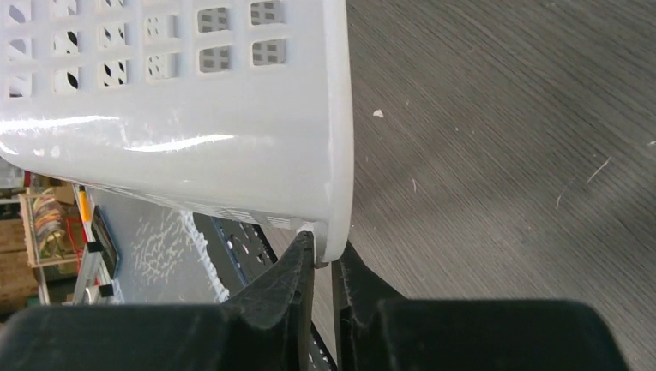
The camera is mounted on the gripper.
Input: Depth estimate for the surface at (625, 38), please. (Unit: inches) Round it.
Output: 7 inches.
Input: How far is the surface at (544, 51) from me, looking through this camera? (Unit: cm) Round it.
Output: 21 centimeters.
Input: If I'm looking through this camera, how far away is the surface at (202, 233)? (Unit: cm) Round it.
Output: 50 centimeters.
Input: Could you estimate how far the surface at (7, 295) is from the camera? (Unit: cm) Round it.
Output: 318 centimeters.
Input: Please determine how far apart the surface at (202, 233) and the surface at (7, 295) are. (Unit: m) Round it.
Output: 3.86 meters.
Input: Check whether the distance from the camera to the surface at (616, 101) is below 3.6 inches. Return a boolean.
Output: False
